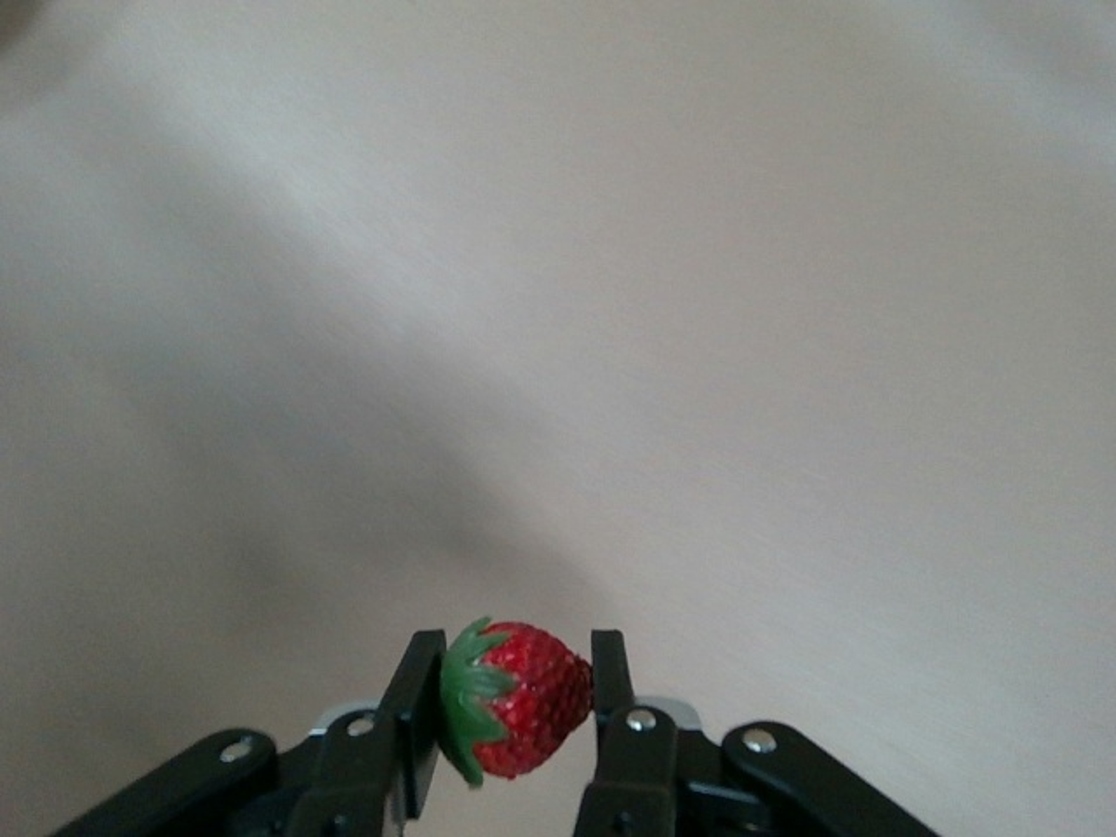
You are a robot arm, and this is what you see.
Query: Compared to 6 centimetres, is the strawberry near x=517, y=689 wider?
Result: No
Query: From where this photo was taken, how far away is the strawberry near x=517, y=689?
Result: 13.1 centimetres
